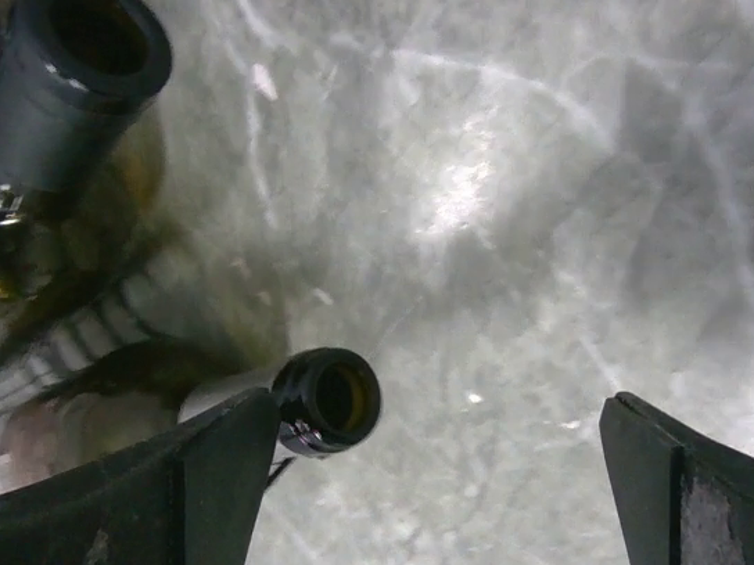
State whether the wine bottle at (0,218) appears left or right of the gripper. Tell me briefly. Hmm, left.
Measured only along the gripper's pointing direction, how far away from the fingertips is the wine bottle at (0,218), in centimetres? Tell me briefly. Estimated 5.2 cm.
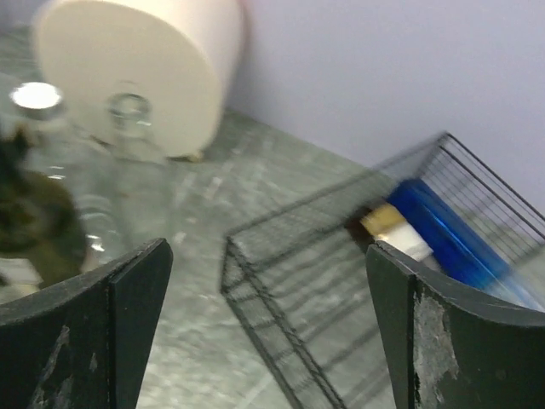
State whether the silver cap at (36,97) appears left or right of the gripper. Tell me briefly. Hmm, left.
Measured only along the gripper's pointing direction, how far away from the fingertips is the wine bottle at (26,226), in centimetres? Tell me briefly. Estimated 8.1 cm.
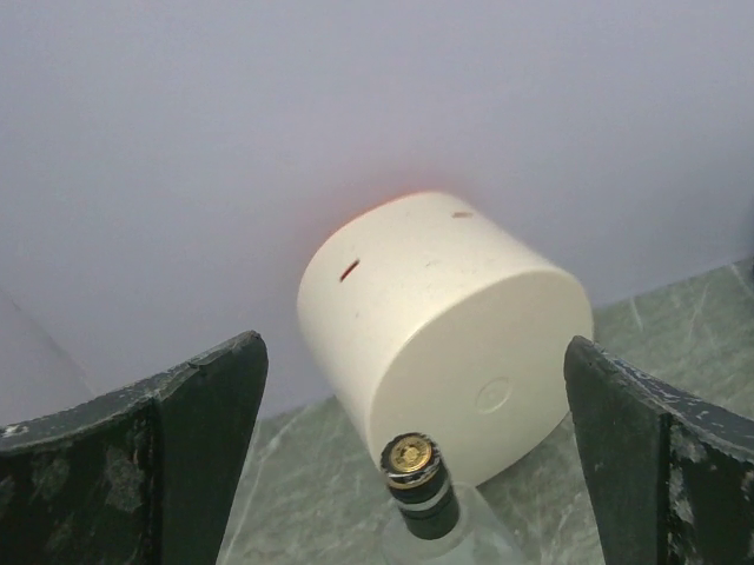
State whether the wine bottle at (444,530) appears left or right of the gripper. Tell me briefly. Hmm, right.
